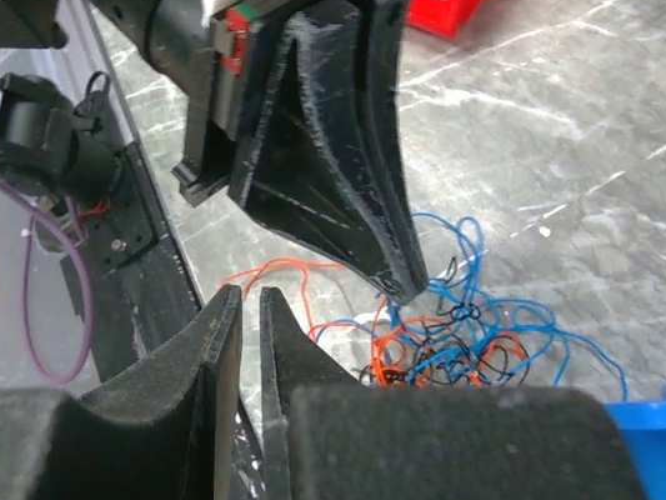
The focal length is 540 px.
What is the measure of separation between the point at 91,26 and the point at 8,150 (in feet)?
0.91

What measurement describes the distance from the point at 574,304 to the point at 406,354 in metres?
0.11

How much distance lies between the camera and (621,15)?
39.3cm

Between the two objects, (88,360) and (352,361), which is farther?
(88,360)

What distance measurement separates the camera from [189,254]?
0.48 meters

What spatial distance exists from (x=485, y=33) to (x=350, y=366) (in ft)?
0.90

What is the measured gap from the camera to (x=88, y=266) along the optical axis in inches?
20.07

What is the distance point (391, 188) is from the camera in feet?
0.67

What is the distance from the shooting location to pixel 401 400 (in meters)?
0.03

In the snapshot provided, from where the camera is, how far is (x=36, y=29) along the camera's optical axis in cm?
20.6

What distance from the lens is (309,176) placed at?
0.21m

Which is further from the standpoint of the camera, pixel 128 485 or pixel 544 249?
pixel 544 249

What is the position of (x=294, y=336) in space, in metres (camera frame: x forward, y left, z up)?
(0.103, 0.008, -0.016)

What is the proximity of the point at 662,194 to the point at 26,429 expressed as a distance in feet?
1.32

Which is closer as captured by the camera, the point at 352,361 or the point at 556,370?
the point at 556,370

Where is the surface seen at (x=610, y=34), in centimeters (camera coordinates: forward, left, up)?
(39.3, -19.1, 15.0)

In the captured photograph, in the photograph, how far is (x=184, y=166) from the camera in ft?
0.69

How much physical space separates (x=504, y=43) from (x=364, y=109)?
284 mm

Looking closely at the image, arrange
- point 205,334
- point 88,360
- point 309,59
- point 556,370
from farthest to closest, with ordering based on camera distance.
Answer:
point 88,360 > point 556,370 > point 309,59 > point 205,334

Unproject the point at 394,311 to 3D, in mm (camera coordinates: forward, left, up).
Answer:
(402, -43, -44)

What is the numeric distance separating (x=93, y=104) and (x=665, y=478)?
0.57m

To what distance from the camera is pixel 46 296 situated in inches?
20.51

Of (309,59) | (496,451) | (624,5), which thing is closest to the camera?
(496,451)
